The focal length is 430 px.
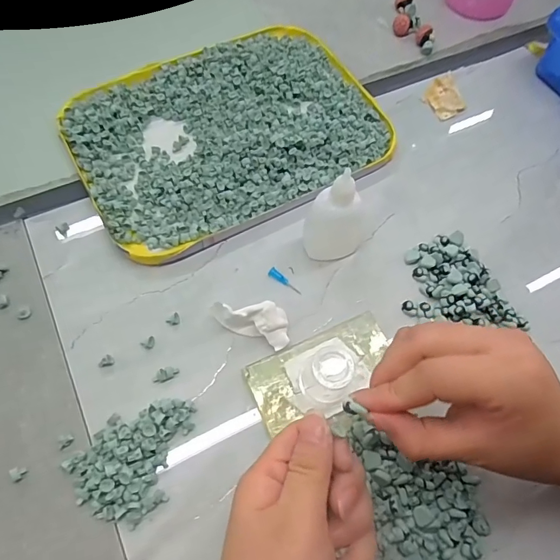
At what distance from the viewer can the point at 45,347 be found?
0.31m

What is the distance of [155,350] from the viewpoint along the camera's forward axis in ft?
1.03

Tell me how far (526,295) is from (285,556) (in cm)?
27.1

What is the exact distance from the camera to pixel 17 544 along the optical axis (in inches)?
10.13

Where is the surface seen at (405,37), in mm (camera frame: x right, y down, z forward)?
(140, -270, 479)

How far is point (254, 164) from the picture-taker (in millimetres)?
370

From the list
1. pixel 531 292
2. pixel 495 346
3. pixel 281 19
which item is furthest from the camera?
pixel 281 19

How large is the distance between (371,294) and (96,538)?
9.74 inches

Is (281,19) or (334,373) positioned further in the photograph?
(281,19)

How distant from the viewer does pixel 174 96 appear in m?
0.41

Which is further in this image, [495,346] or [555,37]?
[555,37]

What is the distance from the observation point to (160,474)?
279 millimetres

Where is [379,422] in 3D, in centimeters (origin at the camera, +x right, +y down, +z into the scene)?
(4.9, 7.0, 21.0)

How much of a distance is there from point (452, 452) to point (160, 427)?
0.18 m

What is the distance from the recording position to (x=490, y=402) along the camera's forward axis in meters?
0.19

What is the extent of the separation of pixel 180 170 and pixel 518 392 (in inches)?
11.79

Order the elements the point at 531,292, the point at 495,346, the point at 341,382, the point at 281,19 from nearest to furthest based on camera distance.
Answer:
the point at 495,346
the point at 341,382
the point at 531,292
the point at 281,19

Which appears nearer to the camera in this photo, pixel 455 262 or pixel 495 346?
pixel 495 346

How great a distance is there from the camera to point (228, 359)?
0.31m

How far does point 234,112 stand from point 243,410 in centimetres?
26.6

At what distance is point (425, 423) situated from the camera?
21.1cm

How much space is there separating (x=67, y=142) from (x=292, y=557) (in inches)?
14.33

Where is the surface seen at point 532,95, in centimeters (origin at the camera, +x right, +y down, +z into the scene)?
(26.4, -19.3, 45.2)
